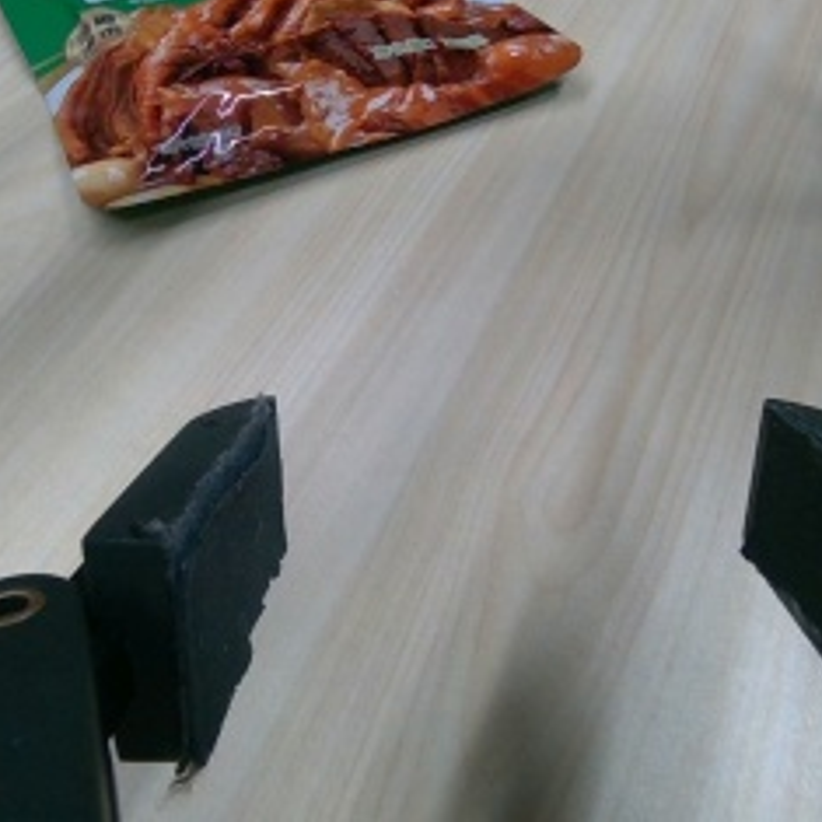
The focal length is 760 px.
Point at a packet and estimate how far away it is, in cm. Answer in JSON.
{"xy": [218, 82], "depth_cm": 23.2}
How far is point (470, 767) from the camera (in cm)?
13.2
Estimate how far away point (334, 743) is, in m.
0.134
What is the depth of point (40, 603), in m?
0.066
